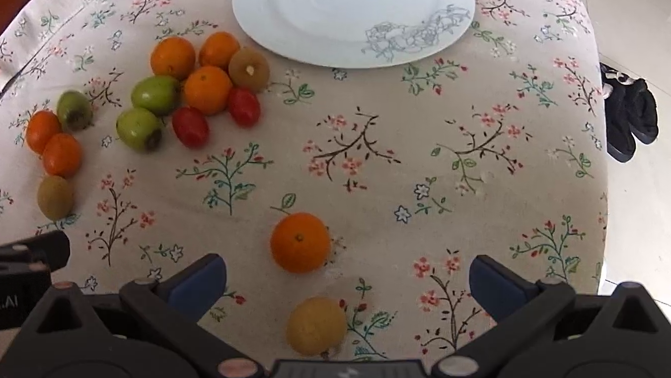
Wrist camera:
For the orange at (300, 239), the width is 30 millimeters.
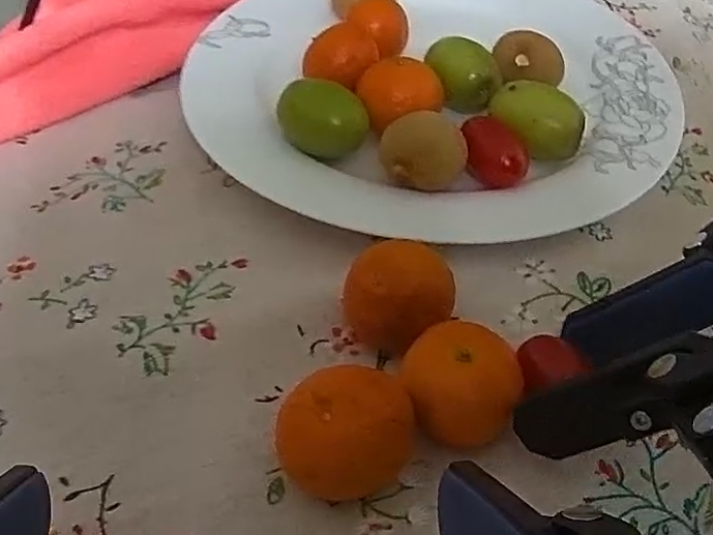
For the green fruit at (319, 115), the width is 33 millimeters.
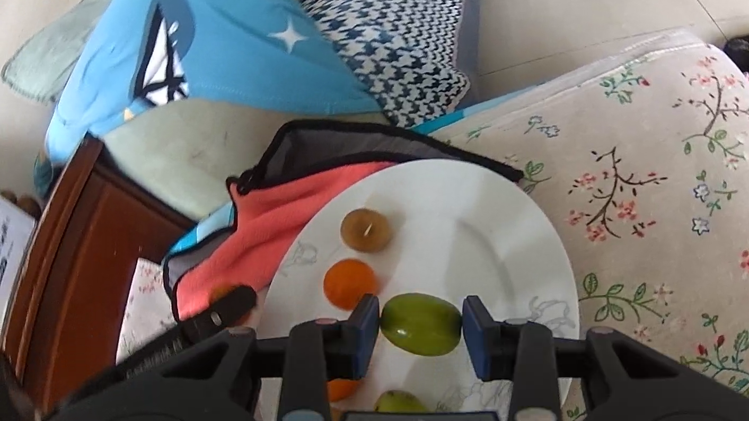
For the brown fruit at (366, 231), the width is 30 millimeters.
